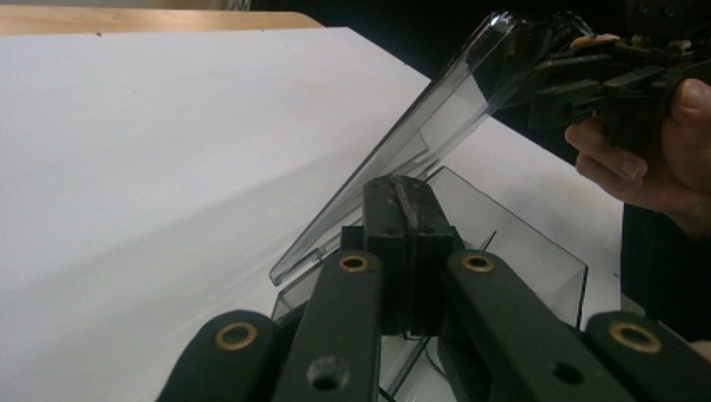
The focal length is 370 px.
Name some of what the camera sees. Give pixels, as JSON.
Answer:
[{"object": "slanting lid", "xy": [420, 133]}]

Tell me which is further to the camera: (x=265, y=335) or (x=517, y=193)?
(x=517, y=193)

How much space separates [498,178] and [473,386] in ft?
1.220

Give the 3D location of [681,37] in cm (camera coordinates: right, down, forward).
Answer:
(20.9, -10.5, 23.2)

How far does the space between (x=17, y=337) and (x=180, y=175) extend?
0.121 metres

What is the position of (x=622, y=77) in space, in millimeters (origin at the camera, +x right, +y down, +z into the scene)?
(165, -76, 223)

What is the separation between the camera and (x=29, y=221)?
18.1 centimetres

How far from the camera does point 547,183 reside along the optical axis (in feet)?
1.458

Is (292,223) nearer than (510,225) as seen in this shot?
Yes

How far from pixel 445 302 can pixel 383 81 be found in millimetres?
464

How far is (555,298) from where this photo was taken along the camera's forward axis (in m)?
0.259

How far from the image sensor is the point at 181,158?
0.252m

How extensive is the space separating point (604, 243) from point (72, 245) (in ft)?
1.482

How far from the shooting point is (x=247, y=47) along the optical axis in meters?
0.424

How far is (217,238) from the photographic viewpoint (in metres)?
0.214

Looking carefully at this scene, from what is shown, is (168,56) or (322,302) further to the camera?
(168,56)

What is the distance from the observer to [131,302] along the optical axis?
170mm

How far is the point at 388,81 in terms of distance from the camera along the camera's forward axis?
20.05 inches
